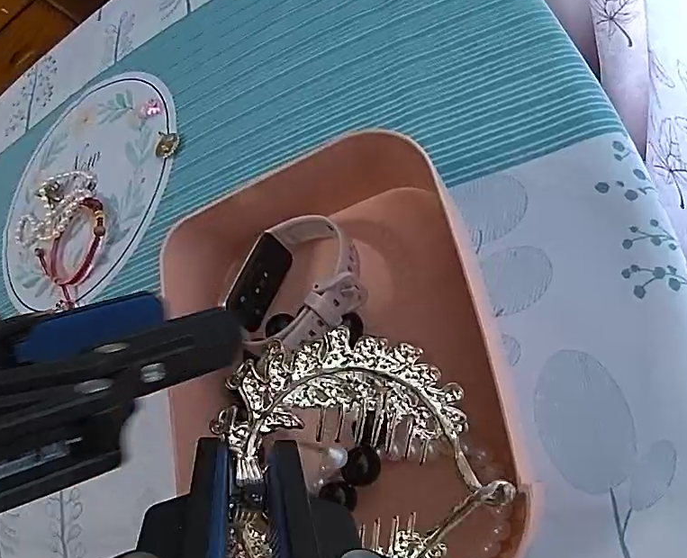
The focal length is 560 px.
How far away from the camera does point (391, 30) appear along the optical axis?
285mm

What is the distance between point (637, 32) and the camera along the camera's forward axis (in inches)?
17.88

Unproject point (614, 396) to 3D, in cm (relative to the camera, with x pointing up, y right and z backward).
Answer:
(-4.0, 10.1, -18.2)

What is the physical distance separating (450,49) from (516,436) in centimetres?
19.5

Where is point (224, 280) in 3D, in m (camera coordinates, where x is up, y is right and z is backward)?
(0.000, -0.057, -0.261)

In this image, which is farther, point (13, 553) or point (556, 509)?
point (13, 553)

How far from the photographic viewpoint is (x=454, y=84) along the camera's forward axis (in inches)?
10.03

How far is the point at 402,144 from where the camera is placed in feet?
0.676

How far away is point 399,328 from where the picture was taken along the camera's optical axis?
0.741ft

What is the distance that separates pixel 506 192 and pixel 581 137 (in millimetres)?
43

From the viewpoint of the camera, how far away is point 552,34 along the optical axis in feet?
0.781

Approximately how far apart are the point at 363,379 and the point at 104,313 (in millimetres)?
110

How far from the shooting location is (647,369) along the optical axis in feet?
0.588

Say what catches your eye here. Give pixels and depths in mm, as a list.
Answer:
- gold hair comb [363, 391]: 132 mm

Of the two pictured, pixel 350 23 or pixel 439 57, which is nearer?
pixel 439 57

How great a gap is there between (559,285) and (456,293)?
0.042 m

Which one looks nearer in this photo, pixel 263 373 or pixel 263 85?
pixel 263 373

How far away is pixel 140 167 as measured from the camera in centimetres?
34.4
